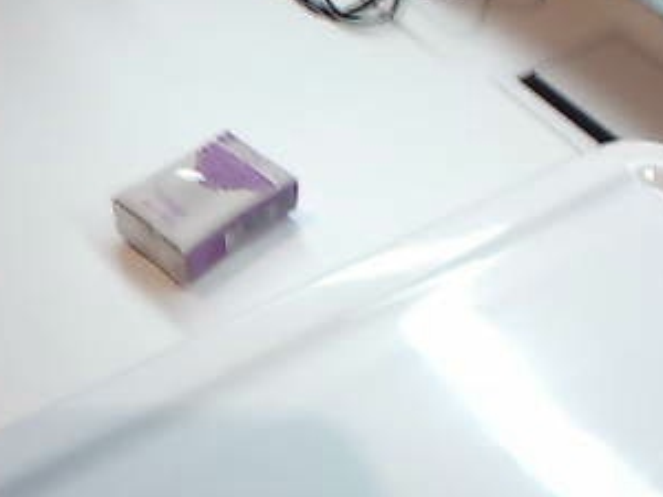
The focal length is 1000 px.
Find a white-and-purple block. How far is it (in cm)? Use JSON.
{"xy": [208, 204], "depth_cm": 49.1}
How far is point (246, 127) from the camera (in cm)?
57.9
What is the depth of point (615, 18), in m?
0.694
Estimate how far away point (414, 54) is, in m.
0.645
